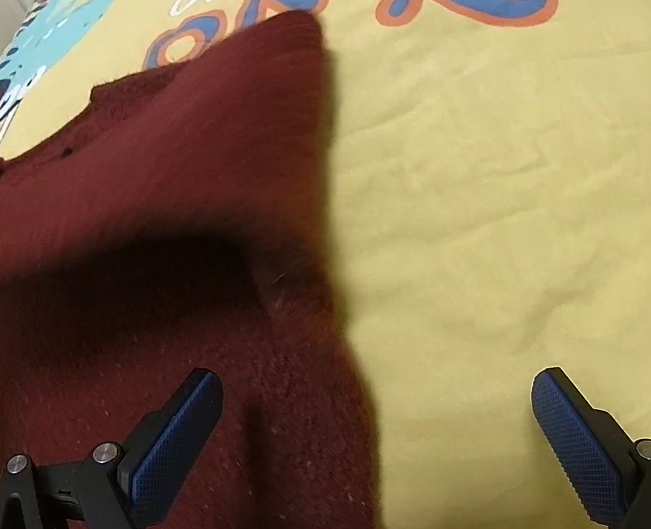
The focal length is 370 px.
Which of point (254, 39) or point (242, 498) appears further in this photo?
point (254, 39)

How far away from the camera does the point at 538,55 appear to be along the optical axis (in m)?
0.177

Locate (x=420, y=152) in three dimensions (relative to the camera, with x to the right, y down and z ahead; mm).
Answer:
(44, -54, 169)

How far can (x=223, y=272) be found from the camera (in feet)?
0.523

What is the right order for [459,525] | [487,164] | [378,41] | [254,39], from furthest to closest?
[378,41] → [254,39] → [487,164] → [459,525]

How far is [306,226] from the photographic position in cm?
15.4

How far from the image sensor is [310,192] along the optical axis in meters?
0.164

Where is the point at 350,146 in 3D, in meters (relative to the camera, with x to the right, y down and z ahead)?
(0.012, -0.058, 0.179)

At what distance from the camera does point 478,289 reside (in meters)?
0.141

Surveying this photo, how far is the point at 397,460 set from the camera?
12.7 centimetres

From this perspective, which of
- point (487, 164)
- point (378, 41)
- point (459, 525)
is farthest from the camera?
point (378, 41)

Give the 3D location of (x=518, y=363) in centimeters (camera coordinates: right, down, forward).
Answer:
(7.3, 3.9, 12.7)

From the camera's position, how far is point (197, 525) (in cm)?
12.9

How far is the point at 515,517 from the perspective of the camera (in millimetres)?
106

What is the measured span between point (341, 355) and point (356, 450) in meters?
0.037

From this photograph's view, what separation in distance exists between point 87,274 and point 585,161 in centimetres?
26.1

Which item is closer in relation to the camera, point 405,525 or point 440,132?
point 405,525

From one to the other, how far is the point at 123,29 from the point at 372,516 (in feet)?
1.660

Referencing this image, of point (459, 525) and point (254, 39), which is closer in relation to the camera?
point (459, 525)

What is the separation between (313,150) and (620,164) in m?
0.158

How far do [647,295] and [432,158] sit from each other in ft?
0.398

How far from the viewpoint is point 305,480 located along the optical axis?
126 mm

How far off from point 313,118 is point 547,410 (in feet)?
0.528
